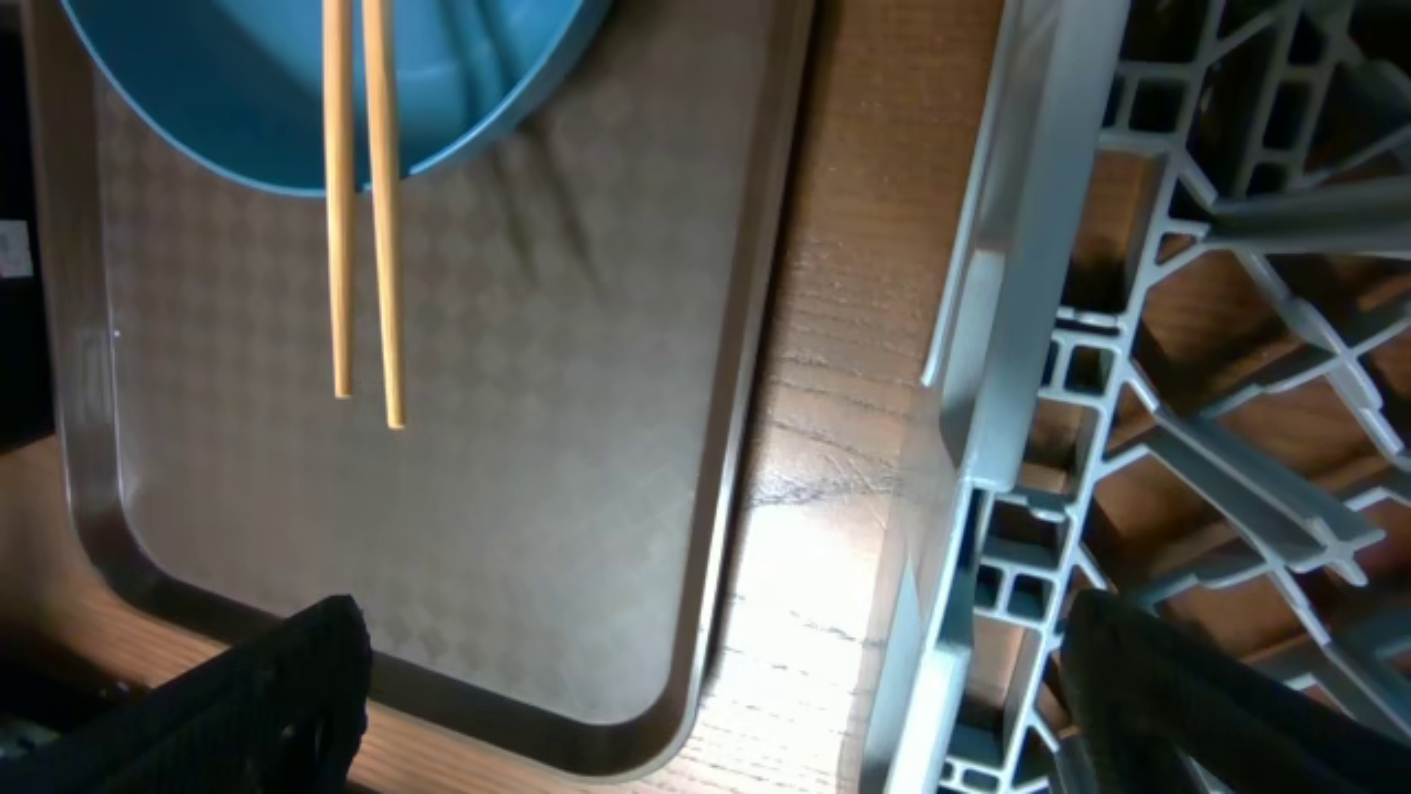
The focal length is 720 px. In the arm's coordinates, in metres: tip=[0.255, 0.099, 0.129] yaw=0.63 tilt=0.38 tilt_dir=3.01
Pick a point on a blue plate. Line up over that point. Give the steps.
Blue plate: at (212, 62)
Where the gripper would land: (823, 429)
Gap right in the picture ~ -0.205 m
Gap up in the picture ~ 0.120 m
Picture right, in the arm's axes = (cos(yaw), sin(yaw)) = (cos(0.63), sin(0.63)) = (0.808, 0.589)
Picture up, in the arm's axes = (-sin(yaw), cos(yaw)) = (-0.589, 0.808)
Move = gap right * picture right + gap up * picture up = -0.205 * (0.808, 0.589) + 0.120 * (-0.589, 0.808) = (-0.236, -0.024) m
New position = tip + move = (0.255, 0.099) + (-0.236, -0.024) = (0.019, 0.075) m
Distance to move = sqrt((-0.236)**2 + (-0.024)**2) = 0.237 m
Already lined up (within 0.02 m)? 0.237 >= 0.02, so no
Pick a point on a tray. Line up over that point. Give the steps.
Tray: at (512, 526)
Where the gripper would land: (823, 429)
Gap right in the picture ~ -0.113 m
Gap up in the picture ~ -0.044 m
Picture right, in the arm's axes = (cos(yaw), sin(yaw)) = (cos(0.63), sin(0.63)) = (0.808, 0.589)
Picture up, in the arm's axes = (-sin(yaw), cos(yaw)) = (-0.589, 0.808)
Move = gap right * picture right + gap up * picture up = -0.113 * (0.808, 0.589) + (-0.044) * (-0.589, 0.808) = (-0.065, -0.102) m
New position = tip + move = (0.255, 0.099) + (-0.065, -0.102) = (0.190, -0.003) m
Distance to move = sqrt((-0.065)**2 + (-0.102)**2) = 0.121 m
Already lined up (within 0.02 m)? 0.121 >= 0.02, so no
